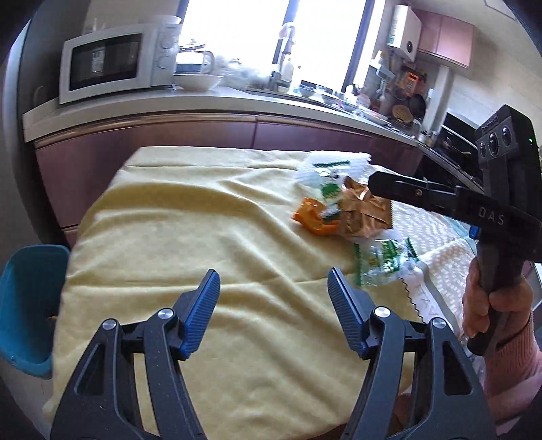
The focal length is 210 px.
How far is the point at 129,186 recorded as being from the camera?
22.1 cm

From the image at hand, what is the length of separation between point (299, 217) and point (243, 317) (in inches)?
5.65

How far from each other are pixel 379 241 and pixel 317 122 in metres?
0.640

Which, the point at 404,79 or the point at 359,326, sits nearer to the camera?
the point at 359,326

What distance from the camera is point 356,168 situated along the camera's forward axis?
0.260 m

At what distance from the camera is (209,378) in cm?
10.8

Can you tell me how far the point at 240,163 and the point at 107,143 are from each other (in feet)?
1.312

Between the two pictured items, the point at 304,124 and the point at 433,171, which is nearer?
the point at 304,124

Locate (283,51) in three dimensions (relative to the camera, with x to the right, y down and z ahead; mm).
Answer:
(48, -773, 729)

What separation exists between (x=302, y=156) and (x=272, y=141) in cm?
28.7

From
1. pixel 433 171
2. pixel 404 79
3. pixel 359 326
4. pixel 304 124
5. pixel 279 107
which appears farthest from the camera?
pixel 404 79

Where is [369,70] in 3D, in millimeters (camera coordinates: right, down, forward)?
(790, -1221, 1249)

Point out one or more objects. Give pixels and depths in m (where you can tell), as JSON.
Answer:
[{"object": "microwave", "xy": [111, 66]}, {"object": "blue bin", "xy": [28, 305]}, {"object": "orange scrap", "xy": [313, 218], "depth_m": 0.252}, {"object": "bowl", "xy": [198, 81], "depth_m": 0.548}, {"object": "wrappers", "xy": [342, 210], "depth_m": 0.238}, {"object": "yellow tablecloth", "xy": [189, 230], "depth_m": 0.212}]

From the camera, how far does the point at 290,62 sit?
981mm

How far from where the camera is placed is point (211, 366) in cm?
11.6

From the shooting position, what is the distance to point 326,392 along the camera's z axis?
112 mm

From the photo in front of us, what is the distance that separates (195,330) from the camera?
75 mm

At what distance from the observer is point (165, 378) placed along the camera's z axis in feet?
0.139
